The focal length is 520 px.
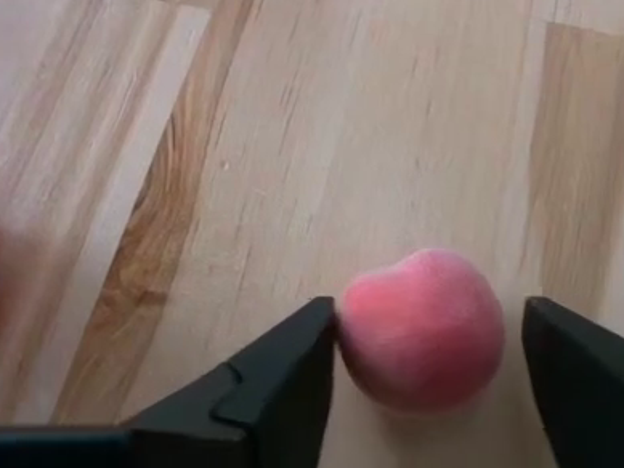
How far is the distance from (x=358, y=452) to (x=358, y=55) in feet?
0.376

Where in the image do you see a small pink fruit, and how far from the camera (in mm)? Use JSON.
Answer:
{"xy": [421, 327], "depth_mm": 96}

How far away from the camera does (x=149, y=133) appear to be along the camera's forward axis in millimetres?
155

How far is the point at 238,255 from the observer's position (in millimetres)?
142

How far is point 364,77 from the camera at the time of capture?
0.159m

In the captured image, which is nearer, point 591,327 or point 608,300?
point 591,327

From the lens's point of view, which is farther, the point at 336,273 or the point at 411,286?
the point at 336,273

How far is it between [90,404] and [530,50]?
0.161 metres

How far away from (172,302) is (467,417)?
0.080 metres

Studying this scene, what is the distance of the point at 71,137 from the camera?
156 mm

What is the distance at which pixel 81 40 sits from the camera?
0.547ft

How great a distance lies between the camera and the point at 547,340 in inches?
3.44

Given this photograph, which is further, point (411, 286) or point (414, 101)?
point (414, 101)

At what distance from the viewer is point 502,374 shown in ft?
0.416

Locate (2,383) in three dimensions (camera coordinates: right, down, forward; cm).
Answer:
(-7.2, 3.5, 13.4)

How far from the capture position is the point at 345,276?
138 millimetres

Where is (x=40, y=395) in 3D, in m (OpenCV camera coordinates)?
(-0.063, 0.038, 0.133)

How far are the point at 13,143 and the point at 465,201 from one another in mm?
126
